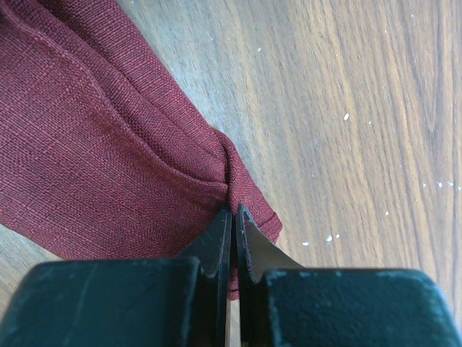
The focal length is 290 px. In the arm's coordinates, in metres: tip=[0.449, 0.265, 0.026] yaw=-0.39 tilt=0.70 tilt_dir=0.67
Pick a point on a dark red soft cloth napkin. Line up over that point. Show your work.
Dark red soft cloth napkin: at (116, 170)
Going straight down, the gripper lands at: (226, 204)
Gap right in the image: about -0.054 m
Gap up in the image: about 0.029 m
Image right, in the arm's axes = (cos(yaw), sin(yaw)) = (cos(-0.39), sin(-0.39)) = (0.925, -0.380)
Image up, in the arm's axes = (-sin(yaw), cos(yaw)) = (0.380, 0.925)
Move = gap right * image right + gap up * image up = -0.054 * (0.925, -0.380) + 0.029 * (0.380, 0.925) = (-0.039, 0.047) m
Goal = tip + move = (0.449, 0.265) + (-0.039, 0.047) = (0.410, 0.312) m
Distance to move = sqrt((-0.039)^2 + 0.047^2) = 0.061 m
Lined up before moving (within 0.02 m)? 0.061 >= 0.02, so no
